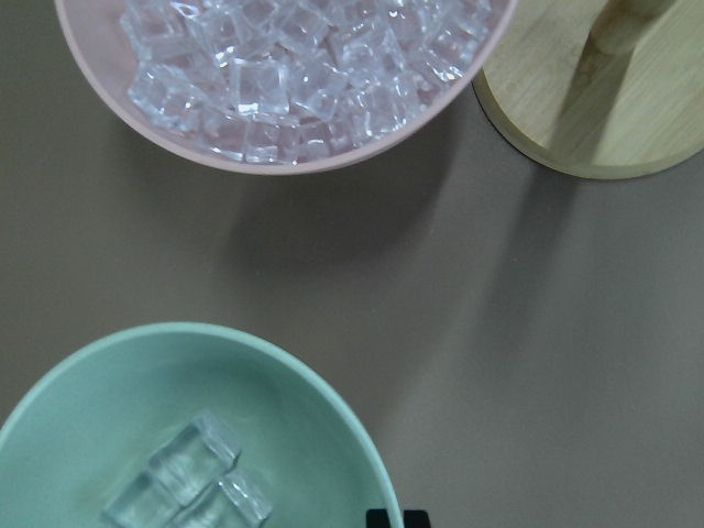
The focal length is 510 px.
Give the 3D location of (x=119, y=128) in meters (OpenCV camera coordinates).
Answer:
(-0.144, -0.082, 0.312)

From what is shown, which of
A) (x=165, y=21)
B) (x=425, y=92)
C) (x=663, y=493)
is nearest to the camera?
(x=425, y=92)

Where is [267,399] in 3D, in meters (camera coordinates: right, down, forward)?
(-0.033, 0.053, 0.197)

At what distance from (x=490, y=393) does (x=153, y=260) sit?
0.697 feet

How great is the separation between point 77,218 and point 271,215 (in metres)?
0.123

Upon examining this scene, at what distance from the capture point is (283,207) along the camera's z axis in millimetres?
299

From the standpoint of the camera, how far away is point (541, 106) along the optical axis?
27.3 cm

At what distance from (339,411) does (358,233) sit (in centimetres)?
12.5

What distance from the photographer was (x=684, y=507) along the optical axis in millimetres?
271

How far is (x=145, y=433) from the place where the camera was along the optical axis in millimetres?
190

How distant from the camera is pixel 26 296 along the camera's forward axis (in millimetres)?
318

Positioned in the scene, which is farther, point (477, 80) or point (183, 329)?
point (477, 80)

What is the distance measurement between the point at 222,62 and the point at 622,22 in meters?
0.193

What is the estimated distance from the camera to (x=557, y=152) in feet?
0.893

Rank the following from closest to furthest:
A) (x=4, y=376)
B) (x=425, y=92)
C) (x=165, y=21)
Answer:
(x=425, y=92), (x=165, y=21), (x=4, y=376)

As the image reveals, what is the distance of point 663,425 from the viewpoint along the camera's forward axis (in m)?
0.273

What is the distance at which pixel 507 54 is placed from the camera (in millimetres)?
276

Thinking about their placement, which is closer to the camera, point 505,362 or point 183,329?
point 183,329

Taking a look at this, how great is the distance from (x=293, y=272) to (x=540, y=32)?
19.0cm

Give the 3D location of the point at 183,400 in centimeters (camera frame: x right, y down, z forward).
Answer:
(-6.4, 5.2, 19.2)

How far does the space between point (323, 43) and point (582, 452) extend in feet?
0.839

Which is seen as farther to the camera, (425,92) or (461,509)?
(461,509)

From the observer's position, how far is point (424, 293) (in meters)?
0.289
